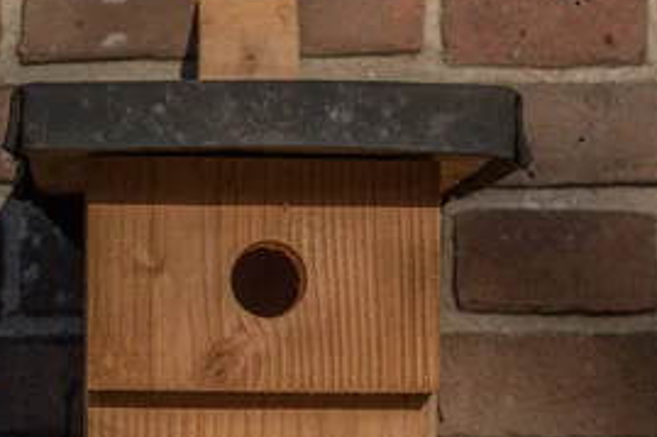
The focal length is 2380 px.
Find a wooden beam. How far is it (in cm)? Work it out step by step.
Pixel: (247, 37)
Edges: (199, 35), (296, 40)
Span in pixels = sqrt((296 - 199)^2 + (40 - 35)^2) = 97 px
Real span ≈ 4.7 cm
Distance from the camera = focal length * real span / span in pixels = 2380 * 4.7 / 97 = 115.3 cm
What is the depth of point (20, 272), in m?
1.20
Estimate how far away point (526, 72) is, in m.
1.20
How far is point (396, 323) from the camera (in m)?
1.03
